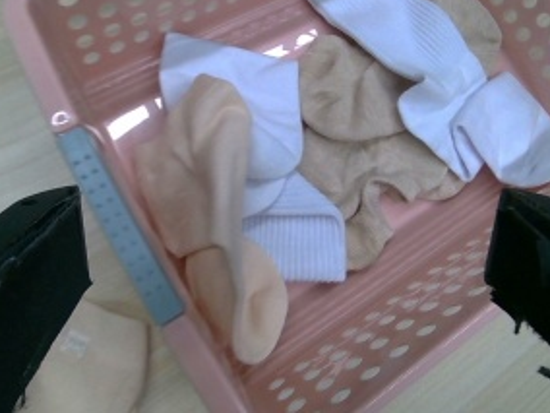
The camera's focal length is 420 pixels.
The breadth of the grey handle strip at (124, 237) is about 1.1 cm.
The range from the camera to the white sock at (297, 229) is 23.1 cm.
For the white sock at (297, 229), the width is 5.4 cm.
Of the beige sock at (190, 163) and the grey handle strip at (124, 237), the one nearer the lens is the grey handle strip.
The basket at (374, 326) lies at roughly 20.7 cm from the camera.
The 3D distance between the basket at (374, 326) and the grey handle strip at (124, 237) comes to 13.1 cm.
